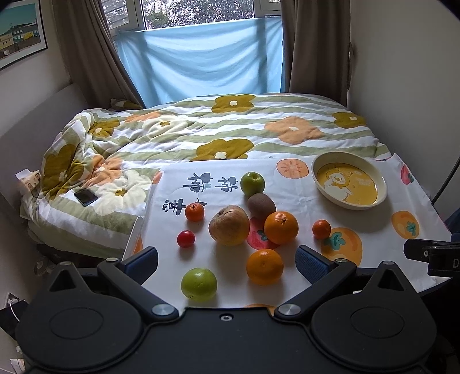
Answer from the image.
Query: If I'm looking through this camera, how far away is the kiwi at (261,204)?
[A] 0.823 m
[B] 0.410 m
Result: B
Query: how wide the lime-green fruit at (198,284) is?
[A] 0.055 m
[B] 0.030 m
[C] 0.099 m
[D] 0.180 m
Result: A
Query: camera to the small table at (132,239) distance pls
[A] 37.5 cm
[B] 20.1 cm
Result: A
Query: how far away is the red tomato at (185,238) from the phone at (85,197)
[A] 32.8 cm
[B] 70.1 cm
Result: B
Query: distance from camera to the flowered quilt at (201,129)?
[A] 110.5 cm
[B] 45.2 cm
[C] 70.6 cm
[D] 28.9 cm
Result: A
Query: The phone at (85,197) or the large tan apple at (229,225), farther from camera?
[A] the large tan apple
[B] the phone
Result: B
